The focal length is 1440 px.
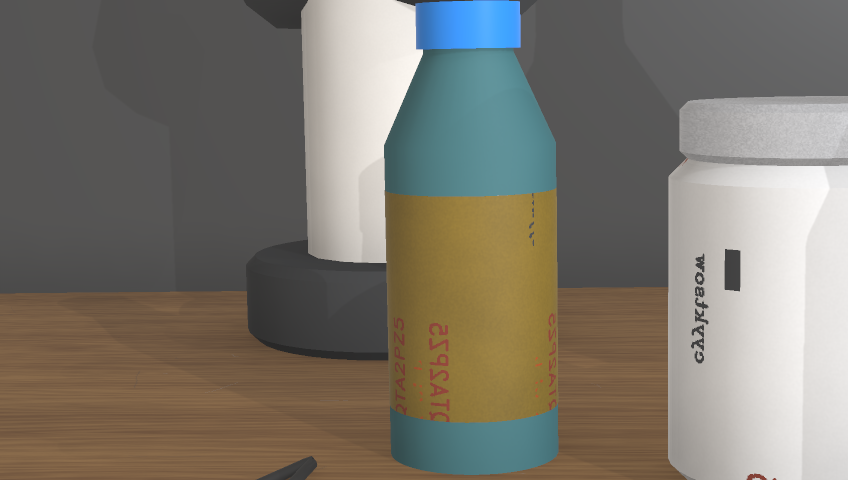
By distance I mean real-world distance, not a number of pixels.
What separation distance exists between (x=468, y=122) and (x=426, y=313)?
0.179 ft

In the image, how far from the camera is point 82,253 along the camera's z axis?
736 mm

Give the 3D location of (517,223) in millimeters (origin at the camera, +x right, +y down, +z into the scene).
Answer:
(26, -5, 398)

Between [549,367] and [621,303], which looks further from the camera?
[621,303]

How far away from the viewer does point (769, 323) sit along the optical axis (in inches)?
13.92

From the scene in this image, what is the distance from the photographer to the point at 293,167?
0.724 metres

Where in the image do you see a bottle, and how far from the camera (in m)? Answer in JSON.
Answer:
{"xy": [471, 252], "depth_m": 0.396}

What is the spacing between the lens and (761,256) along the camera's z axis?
0.353 meters

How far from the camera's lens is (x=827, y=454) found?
0.354 metres

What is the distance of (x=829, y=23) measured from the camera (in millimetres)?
700

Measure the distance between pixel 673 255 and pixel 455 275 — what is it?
2.36 inches

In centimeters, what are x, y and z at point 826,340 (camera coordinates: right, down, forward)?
(9.8, 2.4, 35.0)

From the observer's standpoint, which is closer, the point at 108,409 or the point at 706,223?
the point at 706,223

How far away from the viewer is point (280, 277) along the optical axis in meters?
0.569

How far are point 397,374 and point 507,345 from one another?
0.114 feet

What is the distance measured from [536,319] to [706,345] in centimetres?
5.6

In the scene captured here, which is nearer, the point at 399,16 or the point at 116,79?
the point at 399,16

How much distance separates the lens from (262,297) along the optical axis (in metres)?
0.581
